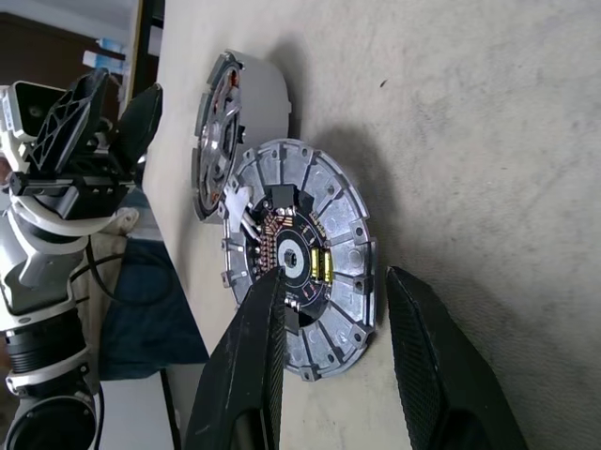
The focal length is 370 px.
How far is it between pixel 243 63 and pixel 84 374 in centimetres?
29.9

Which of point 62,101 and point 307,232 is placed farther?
point 62,101

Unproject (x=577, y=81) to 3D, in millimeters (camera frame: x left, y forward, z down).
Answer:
(-55, 71, -28)

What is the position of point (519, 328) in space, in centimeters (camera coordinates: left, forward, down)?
(-4.8, 7.8, 2.3)

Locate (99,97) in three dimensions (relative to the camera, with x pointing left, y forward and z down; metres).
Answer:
(0.106, 0.199, -0.068)

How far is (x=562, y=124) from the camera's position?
2.87 inches

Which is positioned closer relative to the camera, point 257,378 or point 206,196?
point 257,378

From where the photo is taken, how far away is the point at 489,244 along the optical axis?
0.09m

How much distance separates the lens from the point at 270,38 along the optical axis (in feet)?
0.69

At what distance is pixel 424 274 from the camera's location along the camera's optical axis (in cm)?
10.0

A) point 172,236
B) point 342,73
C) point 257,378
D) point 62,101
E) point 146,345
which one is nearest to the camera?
point 257,378

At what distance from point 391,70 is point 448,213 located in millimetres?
52

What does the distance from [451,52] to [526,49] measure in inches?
0.84

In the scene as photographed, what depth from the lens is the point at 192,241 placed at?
1.124 ft

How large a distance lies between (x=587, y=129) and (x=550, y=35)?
0.073 ft

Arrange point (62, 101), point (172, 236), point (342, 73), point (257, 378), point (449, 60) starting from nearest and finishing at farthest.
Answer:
1. point (257, 378)
2. point (449, 60)
3. point (342, 73)
4. point (62, 101)
5. point (172, 236)

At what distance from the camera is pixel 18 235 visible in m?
0.25

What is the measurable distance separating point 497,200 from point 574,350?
3.4 cm

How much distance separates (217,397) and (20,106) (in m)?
0.27

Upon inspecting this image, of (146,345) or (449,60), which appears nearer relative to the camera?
(449,60)

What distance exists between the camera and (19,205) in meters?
0.23

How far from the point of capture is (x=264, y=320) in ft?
0.25

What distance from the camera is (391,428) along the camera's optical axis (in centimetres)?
10.4
